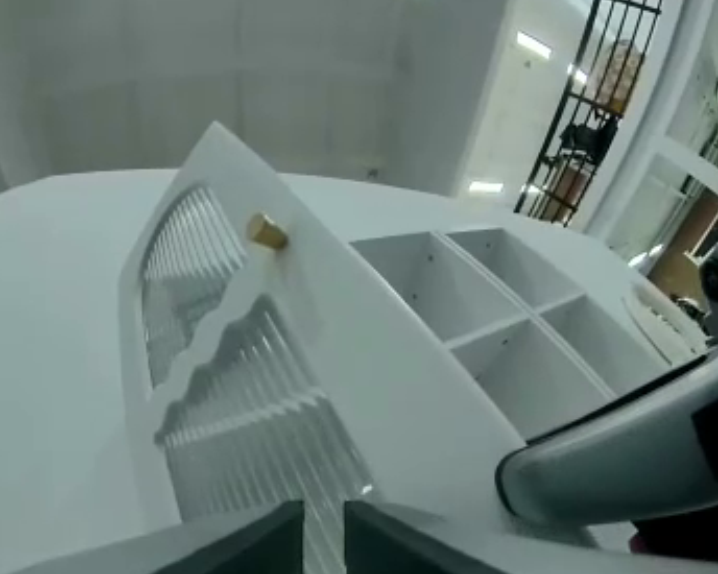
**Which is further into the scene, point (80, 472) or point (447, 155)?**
point (447, 155)

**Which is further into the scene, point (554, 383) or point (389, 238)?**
point (389, 238)

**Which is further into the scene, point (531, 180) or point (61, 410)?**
point (531, 180)

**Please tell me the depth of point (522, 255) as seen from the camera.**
34.6 inches

